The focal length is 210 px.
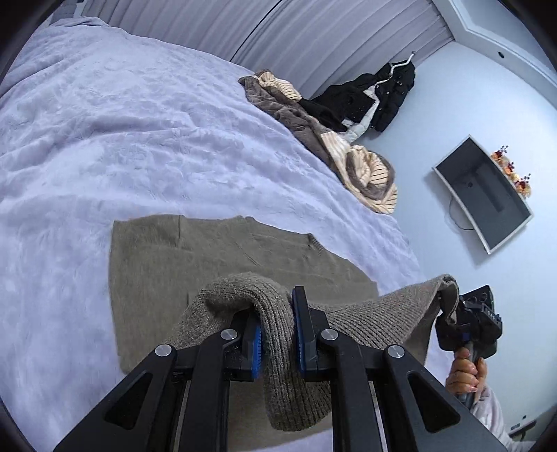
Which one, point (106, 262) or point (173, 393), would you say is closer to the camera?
point (173, 393)

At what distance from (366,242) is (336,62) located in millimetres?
1676

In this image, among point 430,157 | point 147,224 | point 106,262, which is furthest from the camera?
point 430,157

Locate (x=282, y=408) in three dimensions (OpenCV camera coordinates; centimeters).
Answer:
(0.1, 7.2, 6.9)

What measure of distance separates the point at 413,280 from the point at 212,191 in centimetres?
60.8

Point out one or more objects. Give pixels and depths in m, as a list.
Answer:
- sweater (216, 264): 0.255 m
- bed (122, 139): 0.251 m

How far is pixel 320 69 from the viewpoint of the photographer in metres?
1.344

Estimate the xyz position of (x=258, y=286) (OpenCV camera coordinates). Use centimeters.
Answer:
(-1.0, 2.3, 9.7)

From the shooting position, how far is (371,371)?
60mm

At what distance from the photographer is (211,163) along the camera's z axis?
1.167 ft

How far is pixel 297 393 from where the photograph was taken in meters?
0.071

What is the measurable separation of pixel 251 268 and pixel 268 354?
207mm

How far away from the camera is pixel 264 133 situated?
0.529 metres

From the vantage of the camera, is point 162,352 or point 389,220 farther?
point 389,220

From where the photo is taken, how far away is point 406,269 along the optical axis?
1.870 ft

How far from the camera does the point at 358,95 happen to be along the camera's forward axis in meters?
1.399

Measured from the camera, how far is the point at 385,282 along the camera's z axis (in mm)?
489

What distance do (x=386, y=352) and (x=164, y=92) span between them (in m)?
0.635
